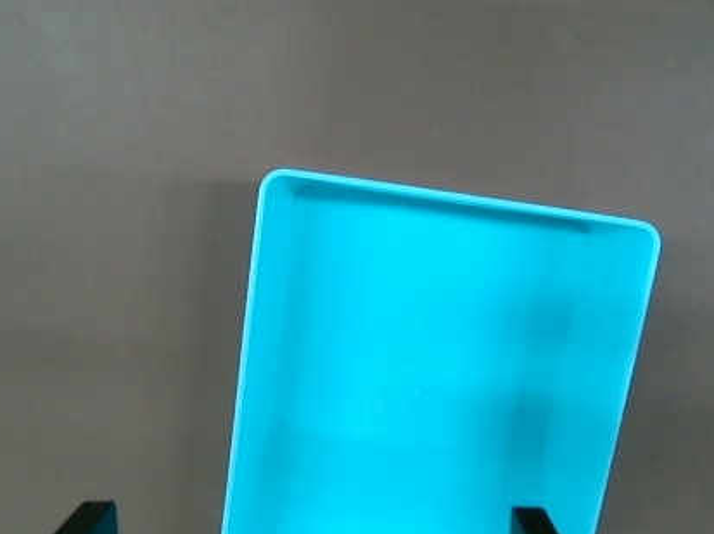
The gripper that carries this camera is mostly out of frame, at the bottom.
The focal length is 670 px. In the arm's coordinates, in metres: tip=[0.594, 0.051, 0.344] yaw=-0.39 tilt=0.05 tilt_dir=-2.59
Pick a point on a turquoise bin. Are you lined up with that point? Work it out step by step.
Turquoise bin: pixel (441, 339)
Going straight down, the gripper lands at: (357, 289)
Gap right in the image: about 0.061 m
Gap up in the image: about -0.039 m
Image right, in the arm's axes = (cos(yaw), sin(yaw)) = (cos(-0.39), sin(-0.39)) = (0.925, -0.380)
Image up, in the arm's axes = (-sin(yaw), cos(yaw)) = (0.380, 0.925)
Move = gap right * image right + gap up * image up = 0.061 * (0.925, -0.380) + (-0.039) * (0.380, 0.925) = (0.042, -0.059) m
Target = tip + move = (0.594, 0.051) + (0.042, -0.059) = (0.636, -0.008) m
Distance to move = sqrt(0.042^2 + (-0.059)^2) = 0.072 m
Lined up (within 0.02 m)? 0.072 >= 0.02, so no
